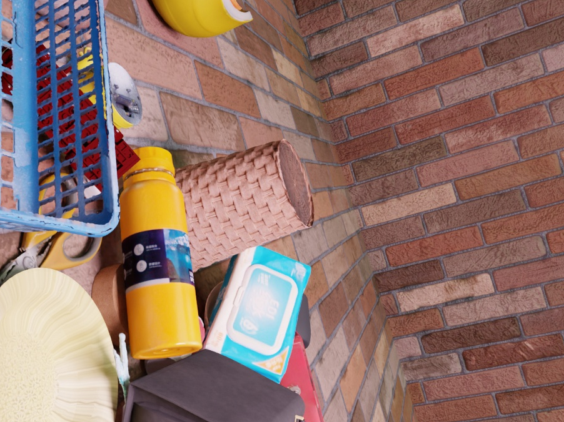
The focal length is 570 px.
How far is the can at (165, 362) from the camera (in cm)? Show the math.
Opposite edges: (146, 374), (205, 328)
Actual size across the view ~ 9.2 cm
Size in the image = sqrt((205 - 146)**2 + (374 - 328)**2) = 75 px
Depth = focal length * actual size / size in the image = 570 * 9.2 / 75 = 69.9 cm
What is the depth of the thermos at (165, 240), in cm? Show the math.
Opposite edges: (140, 147), (168, 358)
Actual size across the view ~ 24.2 cm
Size in the image = sqrt((168 - 140)**2 + (358 - 147)**2) = 213 px
Depth = focal length * actual size / size in the image = 570 * 24.2 / 213 = 64.8 cm
